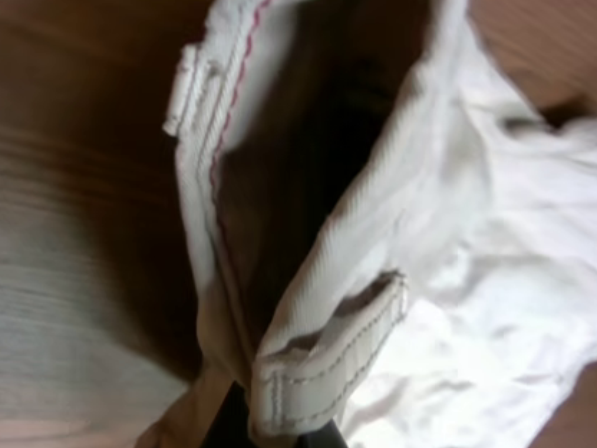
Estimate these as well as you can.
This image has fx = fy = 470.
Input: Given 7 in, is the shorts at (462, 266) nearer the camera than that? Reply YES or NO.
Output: NO
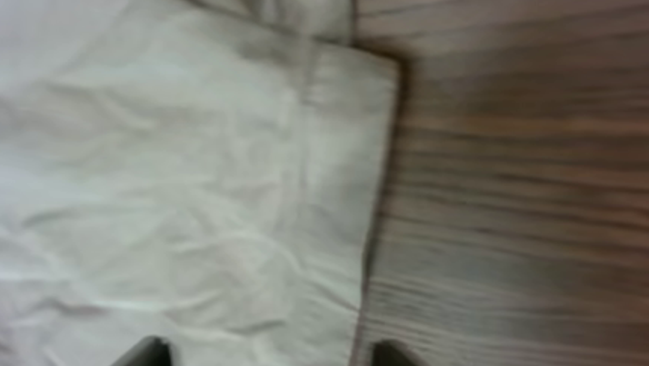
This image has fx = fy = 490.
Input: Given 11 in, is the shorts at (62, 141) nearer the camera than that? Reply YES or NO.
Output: YES
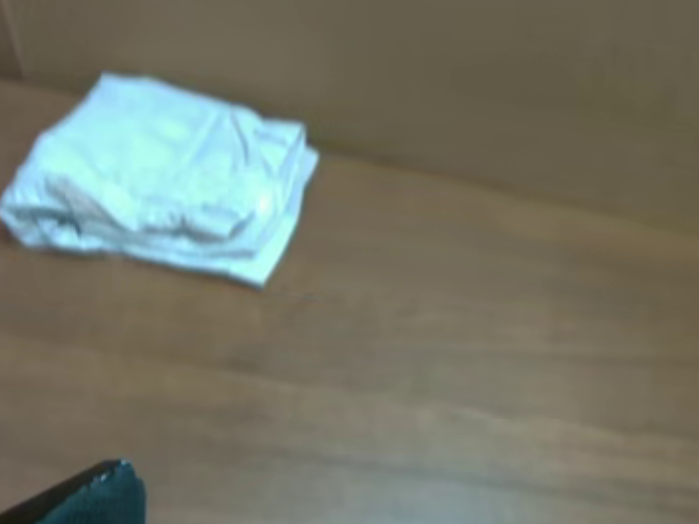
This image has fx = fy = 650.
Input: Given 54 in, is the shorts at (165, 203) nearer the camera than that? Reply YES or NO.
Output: YES
